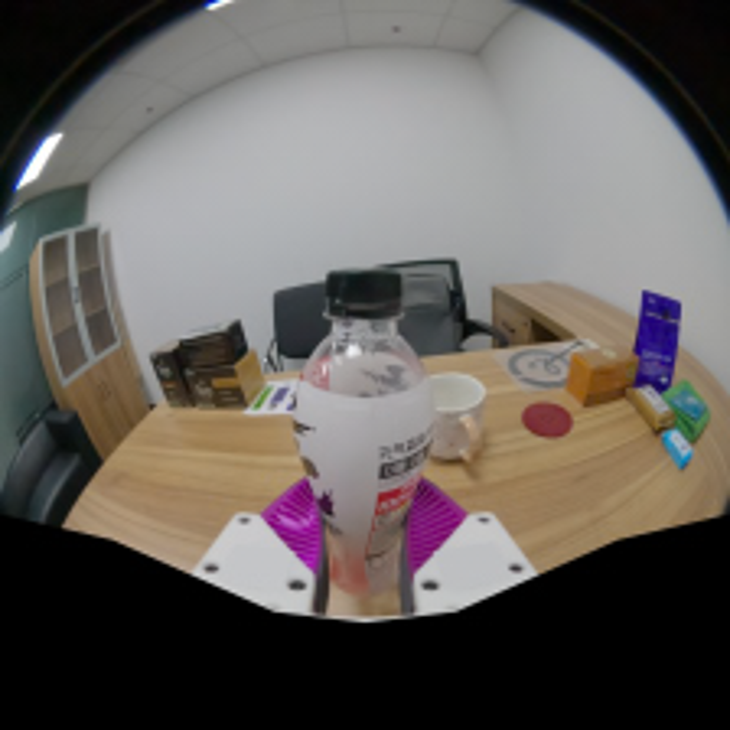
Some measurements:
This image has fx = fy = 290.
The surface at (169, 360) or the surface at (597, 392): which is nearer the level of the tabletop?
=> surface at (597, 392)
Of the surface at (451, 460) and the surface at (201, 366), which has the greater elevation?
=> surface at (201, 366)
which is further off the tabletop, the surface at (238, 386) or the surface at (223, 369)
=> surface at (223, 369)
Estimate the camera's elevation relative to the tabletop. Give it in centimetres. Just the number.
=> 27.5
